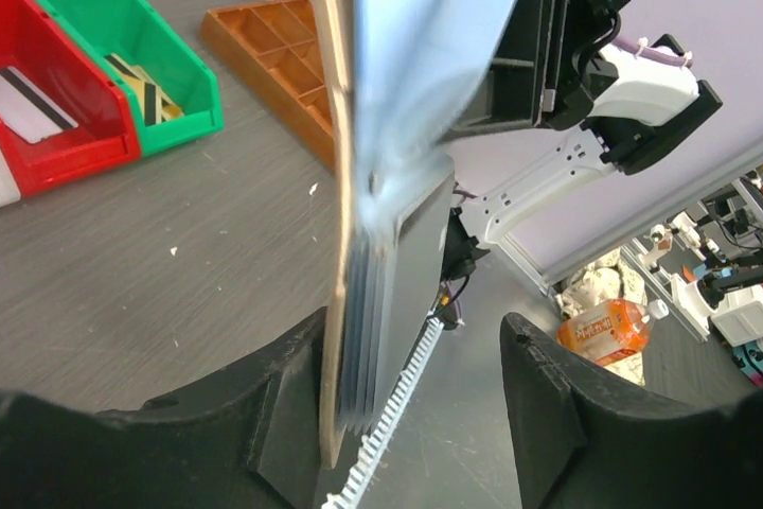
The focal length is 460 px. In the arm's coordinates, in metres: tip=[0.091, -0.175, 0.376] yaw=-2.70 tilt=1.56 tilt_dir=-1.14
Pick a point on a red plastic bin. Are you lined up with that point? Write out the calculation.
Red plastic bin: at (50, 159)
Spot straight below the gripper: (146, 501)
Offset right in the image ≈ -0.183 m
Offset up in the image ≈ 0.250 m
Image right, in the arm's axes = (cos(yaw), sin(yaw)) = (cos(-2.70), sin(-2.70)) = (-0.904, -0.427)
Image up, in the arm's axes = (-sin(yaw), cos(yaw)) = (0.427, -0.904)
Move = offset right · image right + offset up · image up = -0.183 · (-0.904, -0.427) + 0.250 · (0.427, -0.904) = (0.272, -0.148) m
Target = tip + move = (0.091, -0.175) + (0.272, -0.148) = (0.363, -0.323) m
Distance to move = √(0.272² + (-0.148)²) = 0.310 m
Lined up (within 0.02 m)? 0.310 ≥ 0.02, so no
